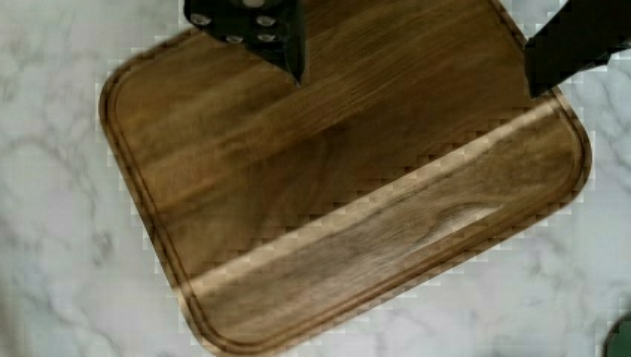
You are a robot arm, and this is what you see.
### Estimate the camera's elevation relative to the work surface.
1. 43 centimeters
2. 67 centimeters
1

